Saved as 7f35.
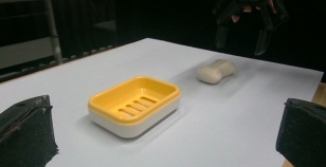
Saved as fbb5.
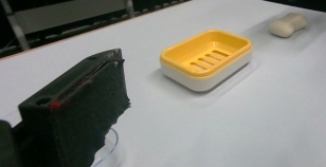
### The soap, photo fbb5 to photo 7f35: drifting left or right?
Left.

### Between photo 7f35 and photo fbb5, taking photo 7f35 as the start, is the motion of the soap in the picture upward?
Yes.

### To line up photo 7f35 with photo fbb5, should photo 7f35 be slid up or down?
Up.

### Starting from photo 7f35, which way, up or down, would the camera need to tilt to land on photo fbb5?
Down.

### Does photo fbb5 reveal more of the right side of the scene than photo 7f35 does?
No.

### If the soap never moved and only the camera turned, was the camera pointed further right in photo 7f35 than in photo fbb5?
Yes.

